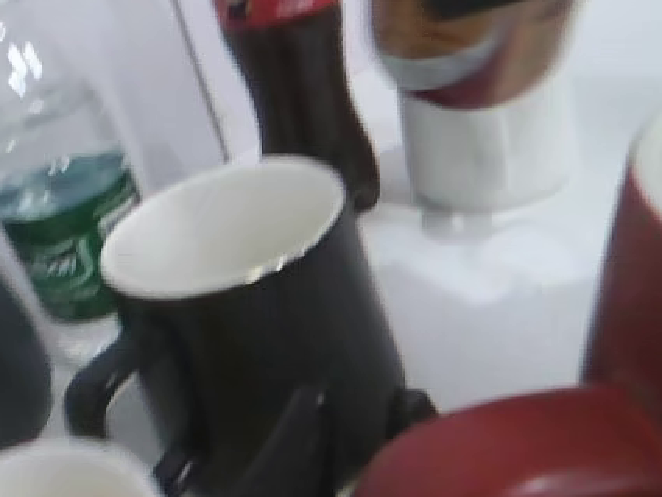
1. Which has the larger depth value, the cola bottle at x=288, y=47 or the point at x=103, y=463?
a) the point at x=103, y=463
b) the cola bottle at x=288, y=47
b)
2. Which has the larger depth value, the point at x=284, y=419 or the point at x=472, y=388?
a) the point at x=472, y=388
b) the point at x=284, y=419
a)
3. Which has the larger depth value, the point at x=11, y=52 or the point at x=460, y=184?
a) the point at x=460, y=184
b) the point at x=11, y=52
a)
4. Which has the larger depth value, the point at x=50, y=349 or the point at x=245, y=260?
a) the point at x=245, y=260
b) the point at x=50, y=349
b)
